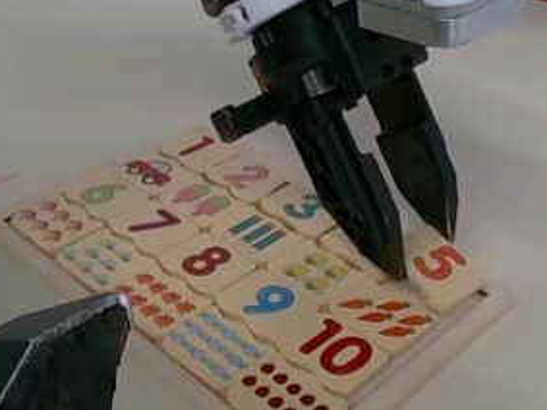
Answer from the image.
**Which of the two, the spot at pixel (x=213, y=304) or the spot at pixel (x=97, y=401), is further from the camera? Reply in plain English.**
The spot at pixel (x=213, y=304) is the farther one.

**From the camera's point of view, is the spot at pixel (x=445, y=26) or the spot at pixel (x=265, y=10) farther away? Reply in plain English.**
That's the spot at pixel (x=265, y=10).

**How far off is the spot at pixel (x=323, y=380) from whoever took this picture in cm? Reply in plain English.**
About 26.5 centimeters.

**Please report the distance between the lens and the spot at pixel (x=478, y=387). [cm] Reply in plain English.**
The spot at pixel (x=478, y=387) sits about 26.5 centimeters away.

